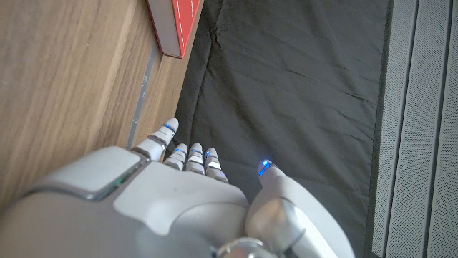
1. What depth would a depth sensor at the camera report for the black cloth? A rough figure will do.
Approx. 62 cm.
